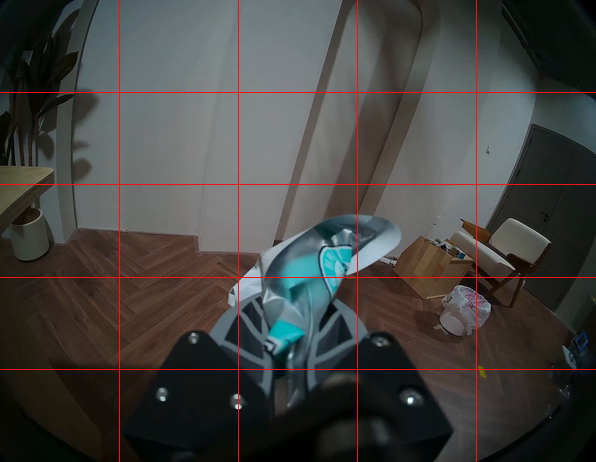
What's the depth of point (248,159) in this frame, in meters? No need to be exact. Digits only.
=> 1.3
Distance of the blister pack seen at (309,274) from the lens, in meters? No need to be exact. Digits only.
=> 0.1
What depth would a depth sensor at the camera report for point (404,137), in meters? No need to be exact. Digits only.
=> 1.6
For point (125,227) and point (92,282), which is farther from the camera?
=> point (125,227)
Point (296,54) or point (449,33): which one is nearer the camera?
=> point (296,54)
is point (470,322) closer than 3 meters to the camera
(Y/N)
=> Y
